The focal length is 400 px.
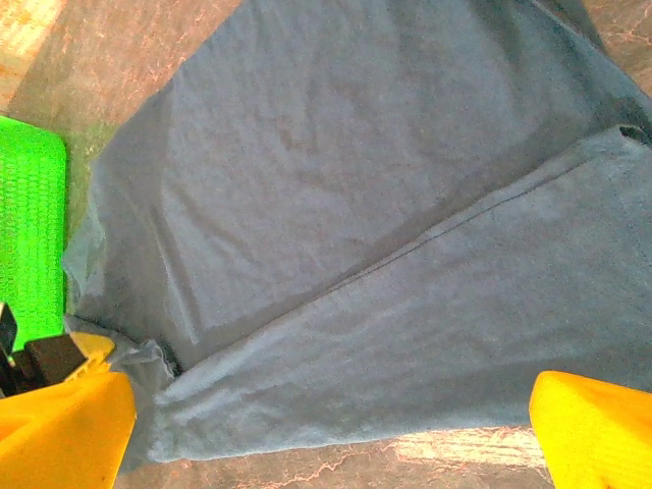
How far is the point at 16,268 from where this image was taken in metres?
0.51

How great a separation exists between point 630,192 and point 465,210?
0.242 feet

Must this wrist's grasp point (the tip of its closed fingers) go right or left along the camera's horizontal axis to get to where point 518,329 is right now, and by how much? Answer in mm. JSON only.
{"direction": "right", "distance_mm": 97}

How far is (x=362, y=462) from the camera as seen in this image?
0.27 m

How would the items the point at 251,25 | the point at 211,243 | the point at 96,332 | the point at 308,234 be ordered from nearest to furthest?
the point at 308,234 → the point at 251,25 → the point at 211,243 → the point at 96,332

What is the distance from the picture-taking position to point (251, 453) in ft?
1.12

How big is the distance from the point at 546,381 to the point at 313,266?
21.0 cm

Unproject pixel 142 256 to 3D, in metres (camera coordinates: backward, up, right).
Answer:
(-0.437, -0.017, -0.208)

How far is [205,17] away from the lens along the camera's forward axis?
354 mm

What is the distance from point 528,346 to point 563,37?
152mm

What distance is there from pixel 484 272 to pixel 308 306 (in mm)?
129

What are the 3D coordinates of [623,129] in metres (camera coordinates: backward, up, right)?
(-0.175, 0.049, 0.130)

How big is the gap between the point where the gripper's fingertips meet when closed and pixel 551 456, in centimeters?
5.0

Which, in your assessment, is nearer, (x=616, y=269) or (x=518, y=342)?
(x=616, y=269)

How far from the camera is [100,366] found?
37.8 cm

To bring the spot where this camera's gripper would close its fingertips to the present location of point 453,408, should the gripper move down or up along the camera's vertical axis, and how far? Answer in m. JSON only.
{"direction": "down", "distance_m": 0.061}

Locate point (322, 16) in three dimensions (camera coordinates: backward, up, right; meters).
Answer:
(-0.274, 0.155, -0.005)

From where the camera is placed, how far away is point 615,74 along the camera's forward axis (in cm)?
17.6

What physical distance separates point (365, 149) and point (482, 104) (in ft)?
0.25

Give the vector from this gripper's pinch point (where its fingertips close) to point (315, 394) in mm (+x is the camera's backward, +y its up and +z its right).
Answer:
(-198, -77, -11)

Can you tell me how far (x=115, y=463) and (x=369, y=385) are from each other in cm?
19.6

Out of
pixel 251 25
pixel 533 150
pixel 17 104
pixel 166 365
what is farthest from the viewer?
pixel 17 104

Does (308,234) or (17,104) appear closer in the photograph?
(308,234)

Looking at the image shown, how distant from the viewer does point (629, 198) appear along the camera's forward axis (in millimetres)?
176

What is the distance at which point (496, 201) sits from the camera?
209mm

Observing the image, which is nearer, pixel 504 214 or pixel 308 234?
pixel 504 214

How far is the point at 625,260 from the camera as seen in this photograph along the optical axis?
0.582 feet
